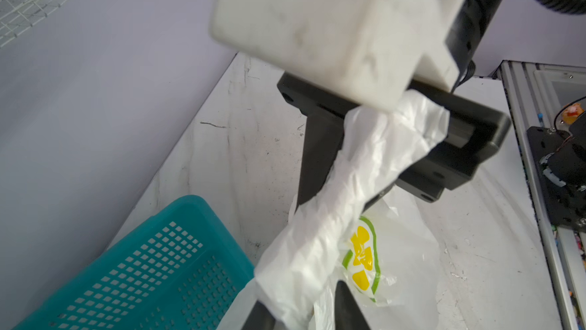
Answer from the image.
For the tool tip to get to the blue-green basket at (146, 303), move it 24 centimeters to the left, 24 centimeters down and 16 centimeters forward.
